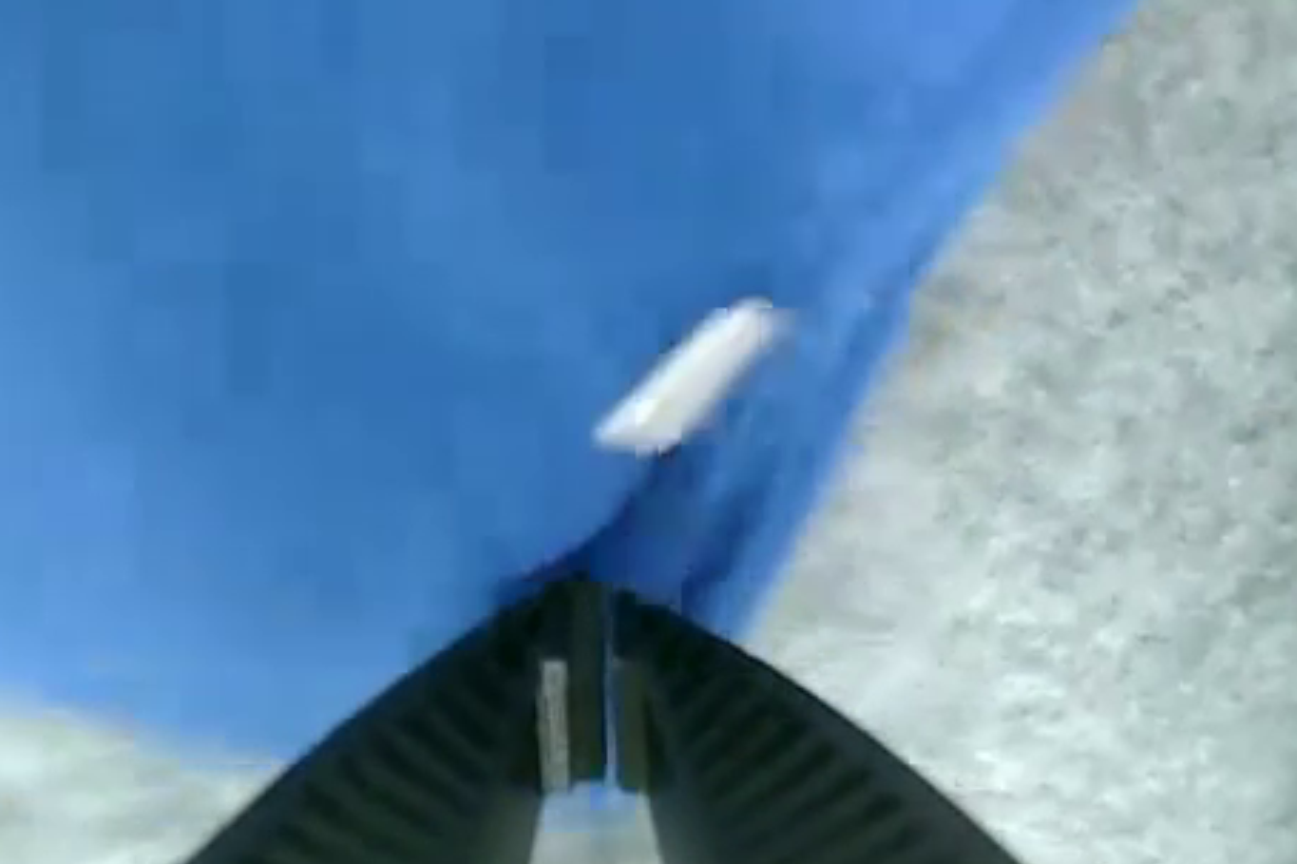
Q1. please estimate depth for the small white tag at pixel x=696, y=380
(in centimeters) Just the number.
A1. 13.6

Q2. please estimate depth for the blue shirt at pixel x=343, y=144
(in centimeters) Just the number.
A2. 12.8

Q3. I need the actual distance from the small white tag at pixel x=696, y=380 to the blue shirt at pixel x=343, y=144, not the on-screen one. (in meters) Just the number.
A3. 0.043

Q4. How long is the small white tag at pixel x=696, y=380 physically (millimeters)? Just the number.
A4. 23

